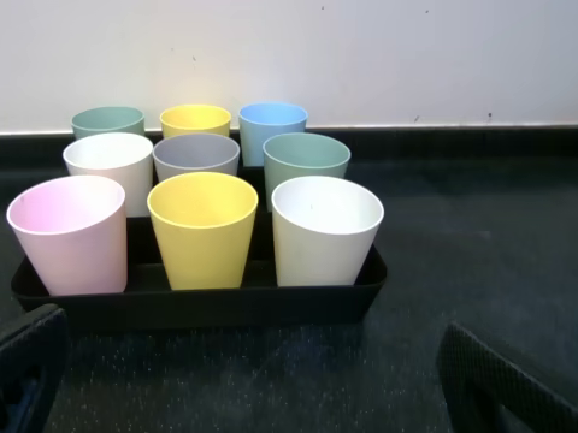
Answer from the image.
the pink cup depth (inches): 9
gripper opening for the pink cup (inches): 3
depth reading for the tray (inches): 10
